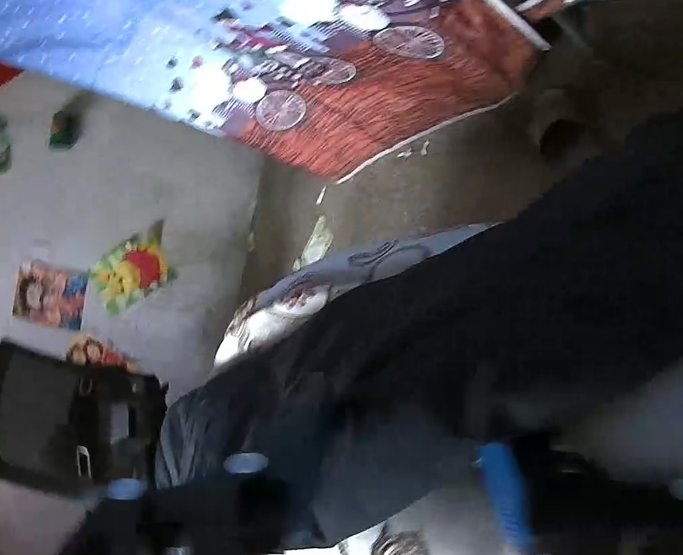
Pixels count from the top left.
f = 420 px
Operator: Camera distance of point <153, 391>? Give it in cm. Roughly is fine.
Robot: 112cm
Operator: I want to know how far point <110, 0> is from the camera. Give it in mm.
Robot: 427mm
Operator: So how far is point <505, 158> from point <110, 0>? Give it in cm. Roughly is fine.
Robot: 71cm
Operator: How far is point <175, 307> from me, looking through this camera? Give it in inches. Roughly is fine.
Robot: 72in
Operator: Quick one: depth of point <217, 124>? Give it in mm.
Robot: 784mm
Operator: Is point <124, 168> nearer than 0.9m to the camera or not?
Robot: no
